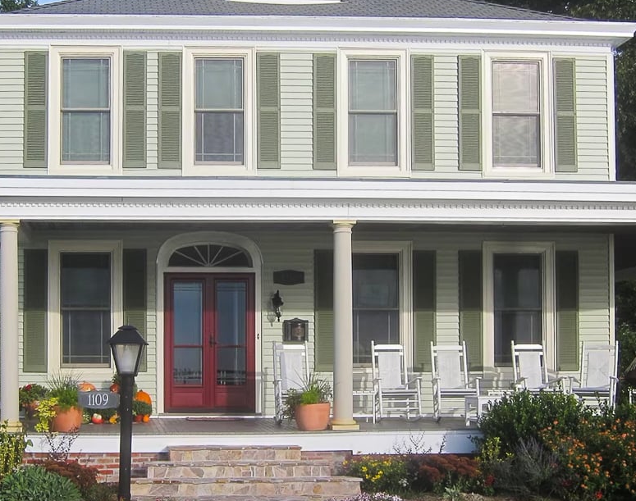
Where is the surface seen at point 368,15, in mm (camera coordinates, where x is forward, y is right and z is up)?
(16527, 730, 3363)

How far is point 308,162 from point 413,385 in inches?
137

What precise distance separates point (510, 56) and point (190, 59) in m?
4.58

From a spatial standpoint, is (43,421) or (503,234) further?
(503,234)

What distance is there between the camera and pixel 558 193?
48.8 ft

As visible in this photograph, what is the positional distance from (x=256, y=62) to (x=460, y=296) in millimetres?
4465

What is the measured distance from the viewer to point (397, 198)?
14.6 m

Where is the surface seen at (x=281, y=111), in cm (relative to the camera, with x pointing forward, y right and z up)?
(1634, -52, 196)

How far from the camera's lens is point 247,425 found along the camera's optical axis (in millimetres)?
15271

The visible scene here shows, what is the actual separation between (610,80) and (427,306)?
4.22 metres

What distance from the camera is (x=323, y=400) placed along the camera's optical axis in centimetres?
1465

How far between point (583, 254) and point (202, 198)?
6.02m

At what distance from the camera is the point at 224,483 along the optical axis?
42.0 ft

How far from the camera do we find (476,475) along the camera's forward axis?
12.7 meters

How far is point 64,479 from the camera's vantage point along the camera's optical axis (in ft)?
40.9

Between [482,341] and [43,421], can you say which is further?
[482,341]

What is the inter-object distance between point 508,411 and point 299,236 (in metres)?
4.46

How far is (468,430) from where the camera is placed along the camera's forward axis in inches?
563

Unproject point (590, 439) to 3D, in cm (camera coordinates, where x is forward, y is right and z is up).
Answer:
(1274, 297, -206)

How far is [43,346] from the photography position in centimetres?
1604
